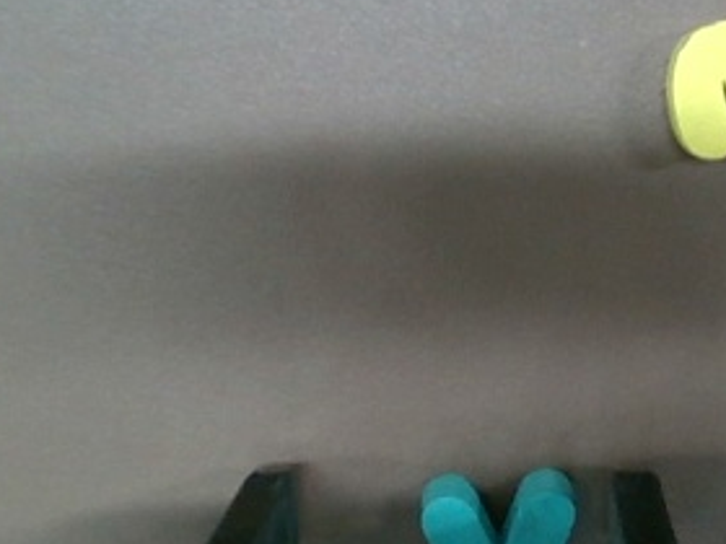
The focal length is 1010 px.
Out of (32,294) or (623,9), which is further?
(32,294)

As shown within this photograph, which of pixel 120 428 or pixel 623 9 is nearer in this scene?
pixel 623 9

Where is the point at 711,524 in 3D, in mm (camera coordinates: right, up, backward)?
(55, -40, -158)

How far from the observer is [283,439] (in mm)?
163

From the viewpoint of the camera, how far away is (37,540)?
0.564 feet

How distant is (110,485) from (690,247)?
97 mm

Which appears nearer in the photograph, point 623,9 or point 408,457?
point 623,9

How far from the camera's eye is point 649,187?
14.6 centimetres

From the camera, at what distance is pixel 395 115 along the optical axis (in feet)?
0.489

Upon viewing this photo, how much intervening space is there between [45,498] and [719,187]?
115 mm

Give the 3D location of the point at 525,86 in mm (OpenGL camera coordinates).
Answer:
(24, 27, -145)

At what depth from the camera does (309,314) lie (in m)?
0.158

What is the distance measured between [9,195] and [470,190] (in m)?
0.069

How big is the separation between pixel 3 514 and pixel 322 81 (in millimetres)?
85

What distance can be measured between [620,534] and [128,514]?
3.03 inches

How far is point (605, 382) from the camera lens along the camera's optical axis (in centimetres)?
15.4

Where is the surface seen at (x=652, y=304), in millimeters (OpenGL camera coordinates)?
(44, -5, -151)

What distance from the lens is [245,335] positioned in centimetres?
16.0

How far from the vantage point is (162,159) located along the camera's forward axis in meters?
0.155

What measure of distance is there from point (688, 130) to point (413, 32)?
0.043 metres

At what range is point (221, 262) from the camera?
0.158 meters
